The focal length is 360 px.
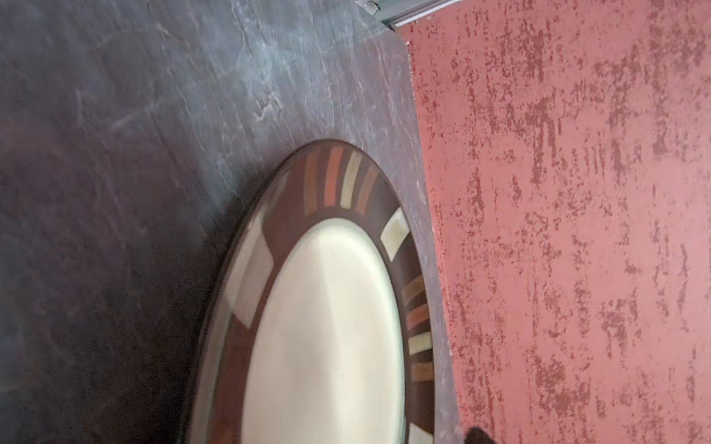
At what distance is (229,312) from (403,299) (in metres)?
0.172

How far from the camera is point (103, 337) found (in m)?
0.083

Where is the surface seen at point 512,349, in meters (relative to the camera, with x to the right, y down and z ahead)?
(0.188, 0.147, 0.450)

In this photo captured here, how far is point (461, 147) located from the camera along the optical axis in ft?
1.422

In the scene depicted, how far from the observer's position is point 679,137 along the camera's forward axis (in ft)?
1.188

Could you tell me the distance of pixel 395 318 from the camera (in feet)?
0.772

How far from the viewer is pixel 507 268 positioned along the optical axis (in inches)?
17.17

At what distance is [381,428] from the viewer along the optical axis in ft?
0.675

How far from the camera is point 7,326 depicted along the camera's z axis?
66 millimetres

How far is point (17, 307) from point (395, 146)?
0.296 metres

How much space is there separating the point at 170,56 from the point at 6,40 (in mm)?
46

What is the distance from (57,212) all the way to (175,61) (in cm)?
6.2

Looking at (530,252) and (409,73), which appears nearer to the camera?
(409,73)

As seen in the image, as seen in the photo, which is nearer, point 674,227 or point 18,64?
point 18,64

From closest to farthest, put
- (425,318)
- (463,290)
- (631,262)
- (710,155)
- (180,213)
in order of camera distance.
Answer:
(180,213) < (425,318) < (710,155) < (631,262) < (463,290)

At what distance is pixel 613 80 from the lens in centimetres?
37.2

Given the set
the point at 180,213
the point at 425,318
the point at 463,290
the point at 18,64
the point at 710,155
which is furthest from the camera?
the point at 463,290

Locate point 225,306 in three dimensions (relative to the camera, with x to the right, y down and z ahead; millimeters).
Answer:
(-33, 20, 87)

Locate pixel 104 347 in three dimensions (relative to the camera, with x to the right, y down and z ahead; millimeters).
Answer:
(-64, 30, 83)

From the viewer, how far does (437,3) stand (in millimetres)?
406

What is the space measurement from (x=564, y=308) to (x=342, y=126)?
0.337 m

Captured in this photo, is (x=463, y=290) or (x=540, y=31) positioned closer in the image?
(x=540, y=31)

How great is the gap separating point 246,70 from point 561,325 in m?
0.424
